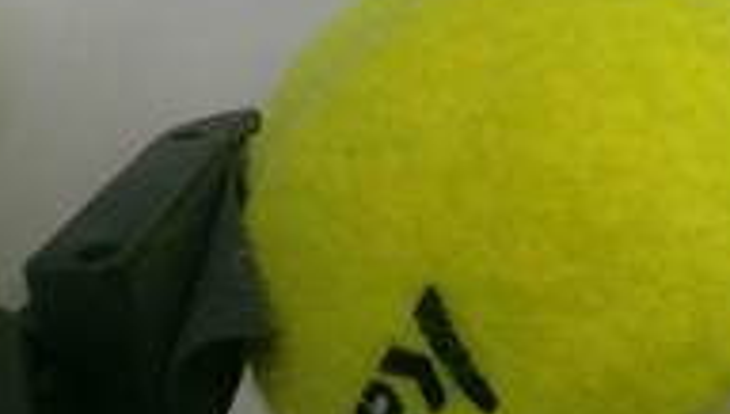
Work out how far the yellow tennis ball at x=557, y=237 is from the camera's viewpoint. about 2.2 inches
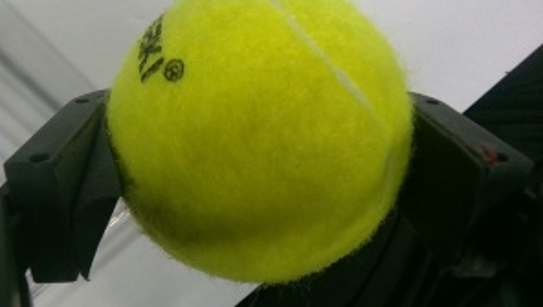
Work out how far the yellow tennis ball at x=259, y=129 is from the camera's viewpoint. about 2.8 inches
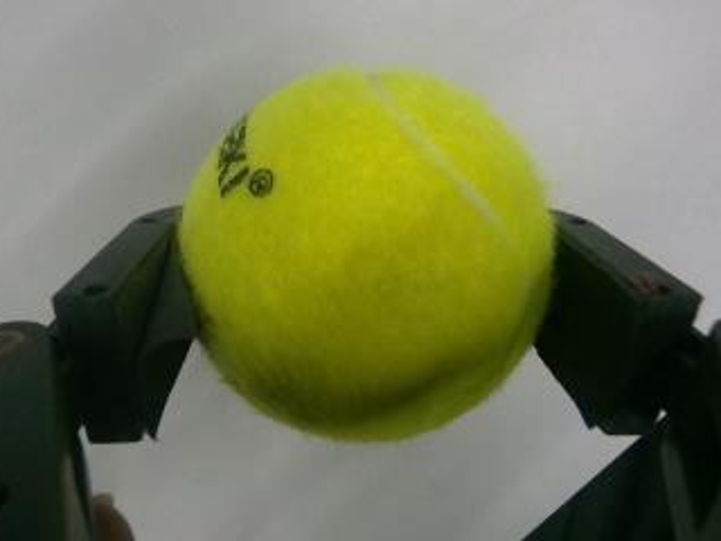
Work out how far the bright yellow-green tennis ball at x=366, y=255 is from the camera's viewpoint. about 2.3 inches
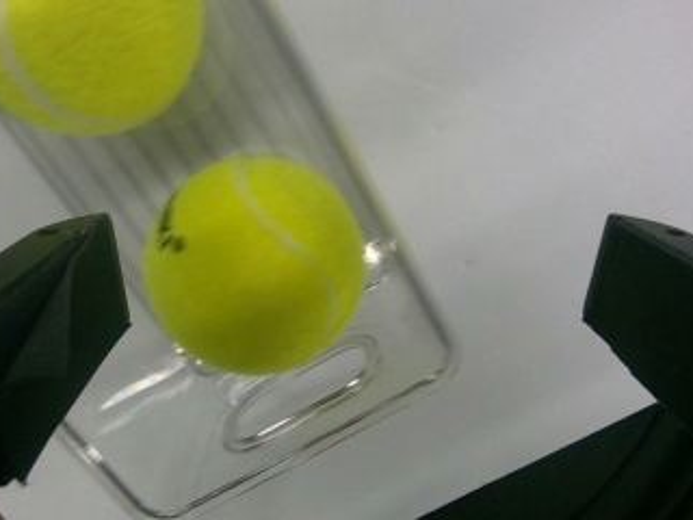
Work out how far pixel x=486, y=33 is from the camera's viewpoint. about 6.6 inches
